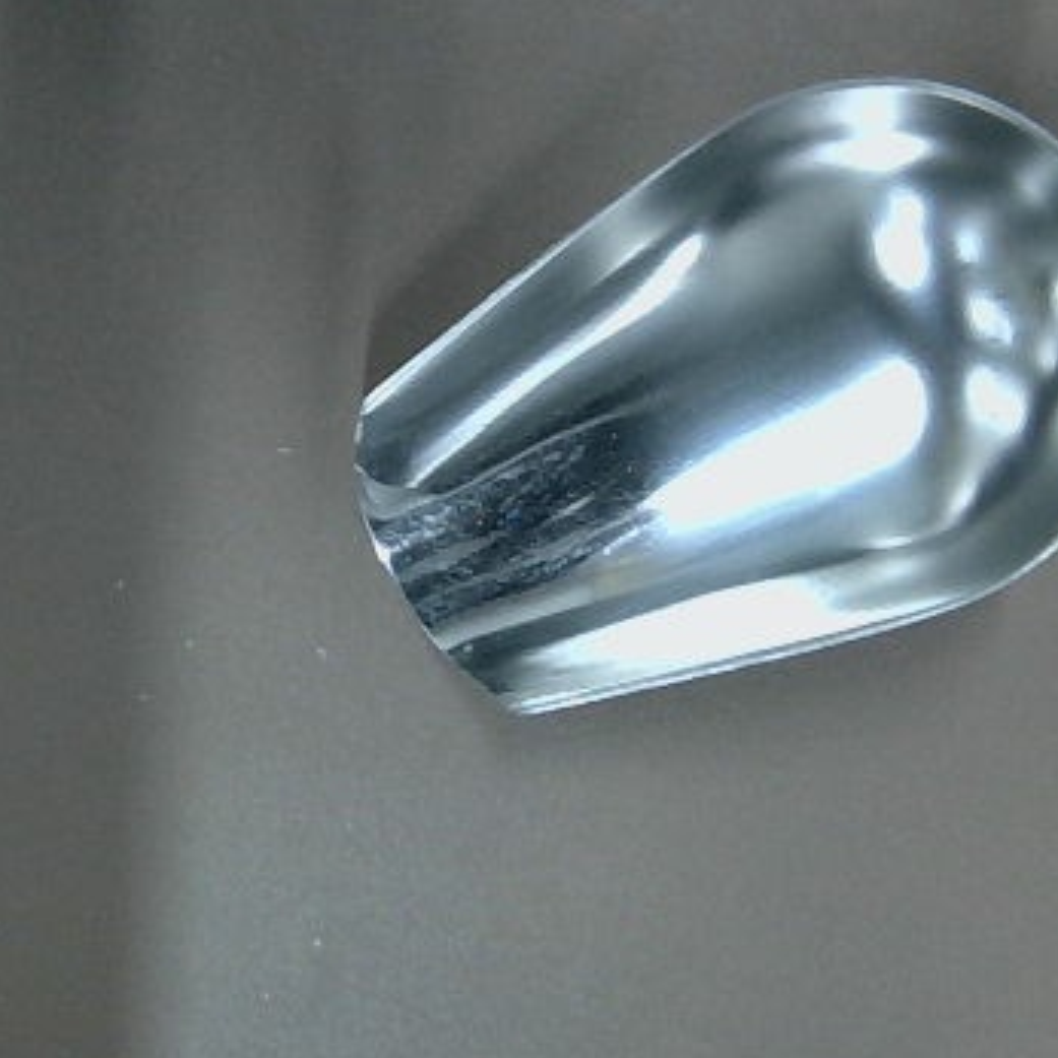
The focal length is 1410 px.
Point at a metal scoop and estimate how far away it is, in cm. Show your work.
Pixel: (821, 385)
Edge pixels: (854, 83), (993, 588)
Size in the image = sqrt((993 - 854)^2 + (588 - 83)^2) = 524 px
Actual size: about 9.4 cm
Distance from the camera = focal length * actual size / size in the image = 1410 * 9.4 / 524 = 25.3 cm
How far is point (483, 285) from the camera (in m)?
0.28
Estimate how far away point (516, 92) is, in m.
0.28
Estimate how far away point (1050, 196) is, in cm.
24.3
